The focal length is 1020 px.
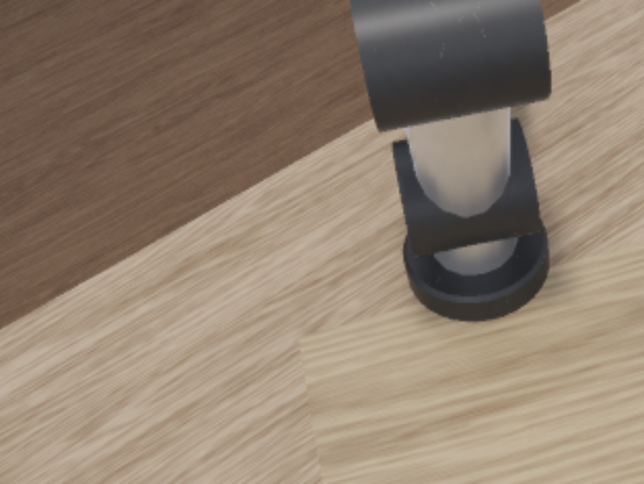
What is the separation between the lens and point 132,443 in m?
0.900

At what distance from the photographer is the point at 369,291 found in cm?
95.3

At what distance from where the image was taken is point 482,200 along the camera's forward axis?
79.7 cm

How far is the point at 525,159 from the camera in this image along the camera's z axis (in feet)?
2.665

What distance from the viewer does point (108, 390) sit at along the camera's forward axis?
3.097 ft

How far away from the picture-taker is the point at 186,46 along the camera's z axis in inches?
96.79

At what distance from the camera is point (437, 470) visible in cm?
81.5

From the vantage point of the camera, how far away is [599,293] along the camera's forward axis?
0.891 m

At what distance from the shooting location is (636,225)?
0.933 metres
